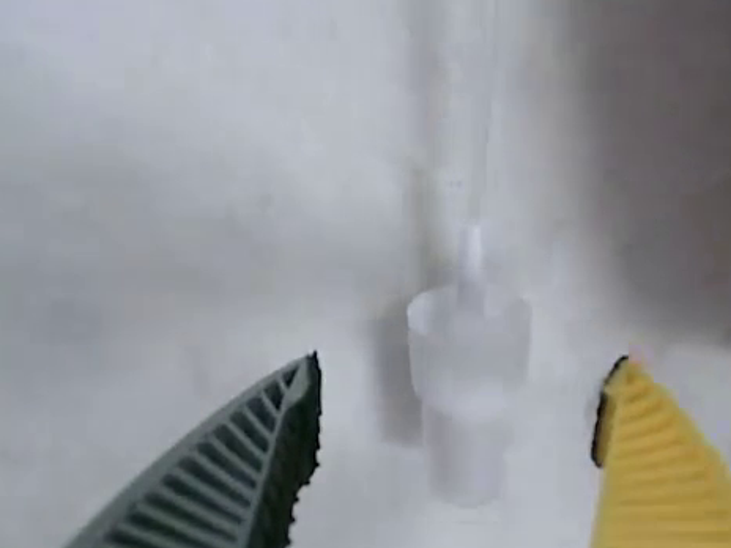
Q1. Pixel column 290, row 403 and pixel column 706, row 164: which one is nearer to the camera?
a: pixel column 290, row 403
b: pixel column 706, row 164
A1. a

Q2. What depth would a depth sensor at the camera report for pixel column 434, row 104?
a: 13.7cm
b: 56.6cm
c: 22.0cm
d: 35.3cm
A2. a

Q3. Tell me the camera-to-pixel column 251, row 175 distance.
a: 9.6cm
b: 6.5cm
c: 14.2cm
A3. c

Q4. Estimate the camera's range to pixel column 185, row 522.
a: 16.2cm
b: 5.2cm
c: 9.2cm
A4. c

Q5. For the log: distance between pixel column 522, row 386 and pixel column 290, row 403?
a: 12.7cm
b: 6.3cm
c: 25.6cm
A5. b

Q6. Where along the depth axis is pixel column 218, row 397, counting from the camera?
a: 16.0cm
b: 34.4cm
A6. a

